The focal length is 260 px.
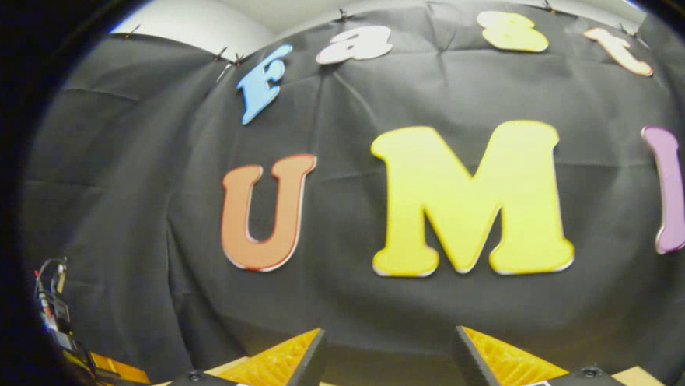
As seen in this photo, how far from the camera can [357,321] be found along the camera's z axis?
422mm

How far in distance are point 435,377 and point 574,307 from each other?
0.317 meters

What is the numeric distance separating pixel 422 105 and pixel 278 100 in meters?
0.419

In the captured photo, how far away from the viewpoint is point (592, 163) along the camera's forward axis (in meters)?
0.282

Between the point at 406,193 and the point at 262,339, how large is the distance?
0.554m

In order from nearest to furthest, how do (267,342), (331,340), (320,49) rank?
1. (331,340)
2. (267,342)
3. (320,49)

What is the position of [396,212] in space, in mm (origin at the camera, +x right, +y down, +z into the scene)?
(96, 38, 429)

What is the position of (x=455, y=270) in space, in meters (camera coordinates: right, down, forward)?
(0.186, 0.144, 0.364)

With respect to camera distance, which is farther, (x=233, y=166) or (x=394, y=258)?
(x=233, y=166)

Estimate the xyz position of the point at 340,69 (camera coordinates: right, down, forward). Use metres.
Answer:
(-0.022, -0.373, 0.589)

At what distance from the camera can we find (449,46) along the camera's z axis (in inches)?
19.15

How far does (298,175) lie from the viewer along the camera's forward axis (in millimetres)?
552

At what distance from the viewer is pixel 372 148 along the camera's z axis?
19.07 inches

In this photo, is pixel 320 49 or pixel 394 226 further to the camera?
pixel 320 49

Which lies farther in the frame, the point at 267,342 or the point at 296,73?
the point at 296,73

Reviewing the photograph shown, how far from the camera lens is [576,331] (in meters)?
0.224

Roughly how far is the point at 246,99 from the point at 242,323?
2.538 ft

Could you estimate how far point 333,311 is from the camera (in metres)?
0.448

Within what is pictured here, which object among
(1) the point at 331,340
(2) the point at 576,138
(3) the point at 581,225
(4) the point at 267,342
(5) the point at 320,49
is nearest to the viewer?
(3) the point at 581,225

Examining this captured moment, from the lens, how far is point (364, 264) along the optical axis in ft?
1.437

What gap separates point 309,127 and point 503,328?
62.5 centimetres

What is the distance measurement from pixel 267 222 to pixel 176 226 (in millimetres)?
403

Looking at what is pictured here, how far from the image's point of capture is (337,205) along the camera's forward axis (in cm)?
49.2
